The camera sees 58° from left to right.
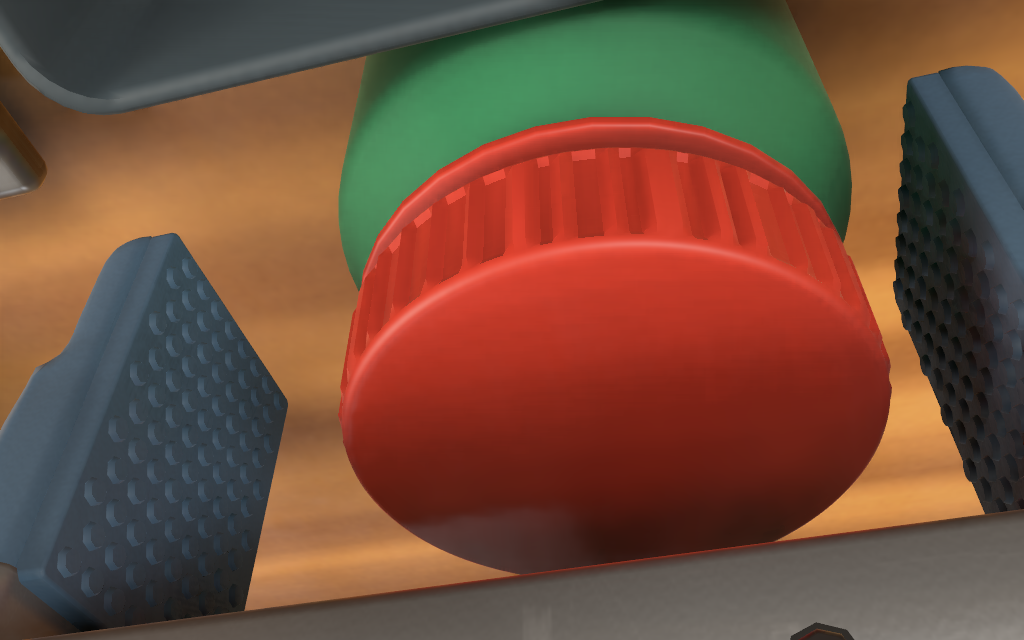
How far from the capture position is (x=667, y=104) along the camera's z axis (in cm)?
9.5

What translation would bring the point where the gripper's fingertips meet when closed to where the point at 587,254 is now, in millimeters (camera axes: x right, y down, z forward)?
(1, 2, -53)

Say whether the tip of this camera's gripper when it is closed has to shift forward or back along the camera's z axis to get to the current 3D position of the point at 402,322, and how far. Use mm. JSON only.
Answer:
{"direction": "back", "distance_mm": 47}

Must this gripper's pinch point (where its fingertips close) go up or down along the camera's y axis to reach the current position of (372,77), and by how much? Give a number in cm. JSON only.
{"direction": "up", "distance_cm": 2.2}

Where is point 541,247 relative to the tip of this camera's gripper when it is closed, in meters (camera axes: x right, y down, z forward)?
(-0.003, 0.002, -0.052)

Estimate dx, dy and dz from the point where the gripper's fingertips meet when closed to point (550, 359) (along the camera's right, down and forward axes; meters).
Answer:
(-0.001, 0.011, -0.044)

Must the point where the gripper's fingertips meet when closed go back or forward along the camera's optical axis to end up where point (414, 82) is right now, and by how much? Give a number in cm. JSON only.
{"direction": "back", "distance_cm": 2.8}

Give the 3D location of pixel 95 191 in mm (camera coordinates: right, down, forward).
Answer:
(-84, -26, 187)

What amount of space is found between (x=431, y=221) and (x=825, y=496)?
0.176 ft

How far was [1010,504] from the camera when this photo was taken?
10.0cm

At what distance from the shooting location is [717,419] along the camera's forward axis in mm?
94

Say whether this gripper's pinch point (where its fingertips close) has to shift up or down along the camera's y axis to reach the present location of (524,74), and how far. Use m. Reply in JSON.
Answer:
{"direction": "up", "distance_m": 0.018}

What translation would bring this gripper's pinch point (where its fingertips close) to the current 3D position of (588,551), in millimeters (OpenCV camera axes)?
(4, 36, -19)

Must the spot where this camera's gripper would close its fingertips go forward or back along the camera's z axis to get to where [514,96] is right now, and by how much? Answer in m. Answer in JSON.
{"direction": "back", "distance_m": 0.034}

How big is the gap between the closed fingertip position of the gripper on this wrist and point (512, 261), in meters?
0.052

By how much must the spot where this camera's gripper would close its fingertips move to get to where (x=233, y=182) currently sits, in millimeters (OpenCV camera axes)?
(-61, -20, 55)

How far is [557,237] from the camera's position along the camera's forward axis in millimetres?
79

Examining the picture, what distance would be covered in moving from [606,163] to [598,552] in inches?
1.98

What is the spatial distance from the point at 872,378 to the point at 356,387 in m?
0.050

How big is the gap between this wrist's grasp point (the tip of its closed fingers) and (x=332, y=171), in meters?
0.070
